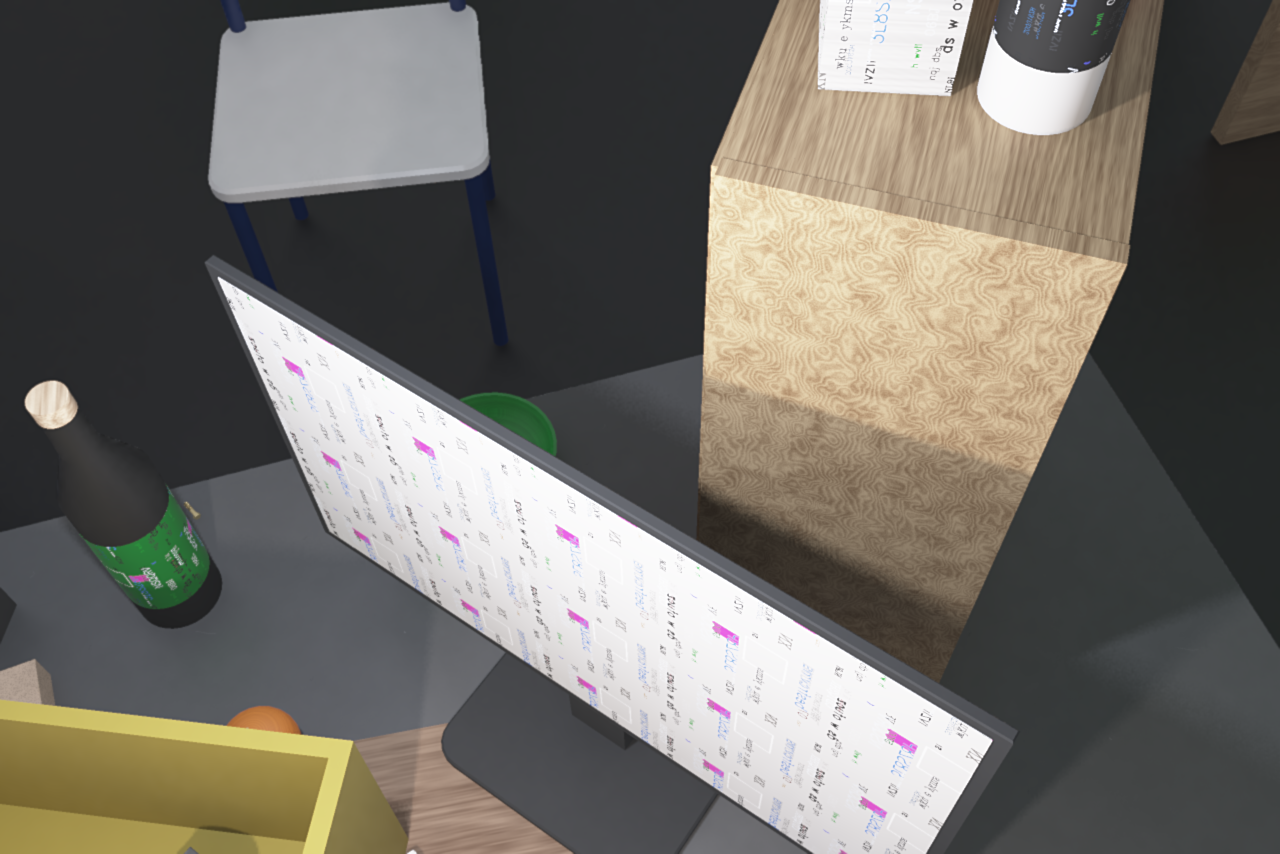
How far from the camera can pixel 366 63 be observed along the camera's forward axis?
2.119 m

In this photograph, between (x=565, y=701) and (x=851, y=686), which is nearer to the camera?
(x=851, y=686)

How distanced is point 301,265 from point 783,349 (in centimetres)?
191.7

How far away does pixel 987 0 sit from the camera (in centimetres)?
71.7

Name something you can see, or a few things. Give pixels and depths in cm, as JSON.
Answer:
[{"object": "bottle", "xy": [127, 515], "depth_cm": 98.1}]

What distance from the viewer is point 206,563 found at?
1.112 meters

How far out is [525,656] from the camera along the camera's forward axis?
0.990m

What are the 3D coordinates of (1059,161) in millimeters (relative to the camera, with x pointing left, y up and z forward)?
(-214, 135, 643)

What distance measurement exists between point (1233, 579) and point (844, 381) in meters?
0.598

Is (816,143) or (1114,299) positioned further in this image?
(1114,299)

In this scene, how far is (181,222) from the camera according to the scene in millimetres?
2551

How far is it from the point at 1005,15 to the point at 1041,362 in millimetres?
181

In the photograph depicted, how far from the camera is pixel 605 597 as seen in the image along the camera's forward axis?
797 millimetres

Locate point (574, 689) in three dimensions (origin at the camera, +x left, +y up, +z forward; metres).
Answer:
(0.051, -0.203, 0.975)

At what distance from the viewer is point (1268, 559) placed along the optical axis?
2078 millimetres

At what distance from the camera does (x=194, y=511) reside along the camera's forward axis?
46.94 inches

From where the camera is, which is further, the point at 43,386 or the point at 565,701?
the point at 565,701

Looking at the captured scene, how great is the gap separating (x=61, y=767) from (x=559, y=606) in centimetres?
39.8
